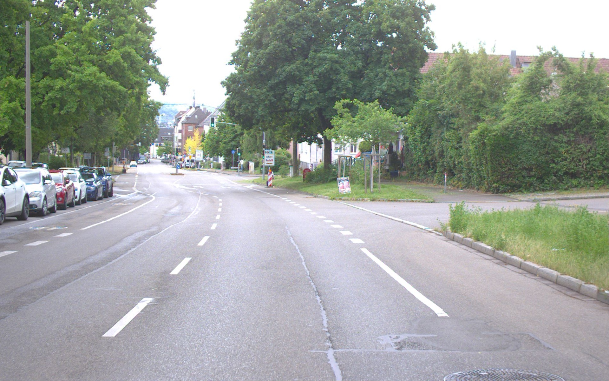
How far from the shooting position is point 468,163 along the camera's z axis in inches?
2184

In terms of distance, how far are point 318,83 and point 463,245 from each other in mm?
47654

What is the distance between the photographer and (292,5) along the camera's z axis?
235 ft

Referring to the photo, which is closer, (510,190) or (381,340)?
(381,340)

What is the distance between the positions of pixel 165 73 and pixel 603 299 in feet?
166

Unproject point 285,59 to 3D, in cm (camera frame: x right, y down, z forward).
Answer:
(-112, -826, 7141)

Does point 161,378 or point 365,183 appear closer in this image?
point 161,378

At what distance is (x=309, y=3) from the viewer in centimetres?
7495

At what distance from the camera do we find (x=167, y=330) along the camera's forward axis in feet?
34.2

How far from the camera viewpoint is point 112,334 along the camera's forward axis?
396 inches

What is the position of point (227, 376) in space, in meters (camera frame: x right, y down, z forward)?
(-0.56, 1.40, 8.08)

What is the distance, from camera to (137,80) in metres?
58.8

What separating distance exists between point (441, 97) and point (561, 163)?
1383cm

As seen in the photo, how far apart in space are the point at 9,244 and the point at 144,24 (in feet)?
124

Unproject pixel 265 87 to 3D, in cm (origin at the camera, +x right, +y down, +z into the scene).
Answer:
(-246, -647, 7118)

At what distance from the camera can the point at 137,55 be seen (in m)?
58.0

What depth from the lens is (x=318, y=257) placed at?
19254 mm

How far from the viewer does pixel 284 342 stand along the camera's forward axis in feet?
32.0

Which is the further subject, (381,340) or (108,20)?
(108,20)

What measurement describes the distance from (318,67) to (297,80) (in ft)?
5.29

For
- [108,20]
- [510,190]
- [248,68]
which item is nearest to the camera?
[510,190]

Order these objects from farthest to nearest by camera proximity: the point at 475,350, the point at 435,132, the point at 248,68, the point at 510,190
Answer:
the point at 248,68, the point at 435,132, the point at 510,190, the point at 475,350

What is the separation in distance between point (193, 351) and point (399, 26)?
61.1 meters
